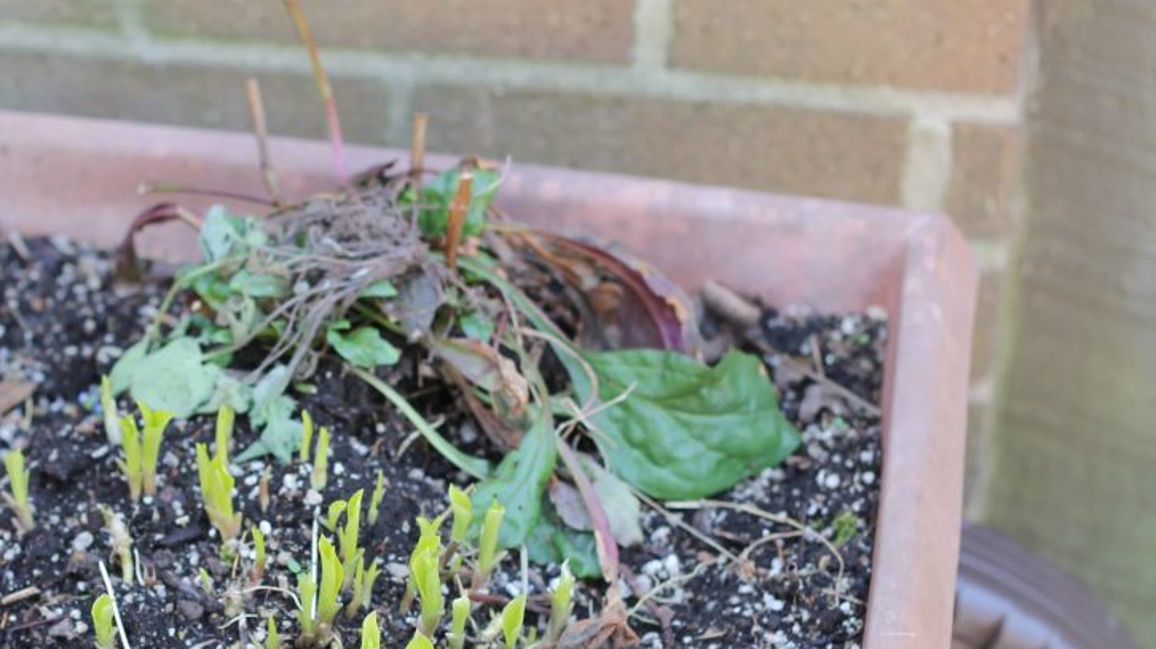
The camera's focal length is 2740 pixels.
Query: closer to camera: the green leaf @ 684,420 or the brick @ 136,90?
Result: the green leaf
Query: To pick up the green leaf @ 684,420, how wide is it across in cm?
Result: 5 cm
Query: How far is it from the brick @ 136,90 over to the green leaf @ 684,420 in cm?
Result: 32 cm
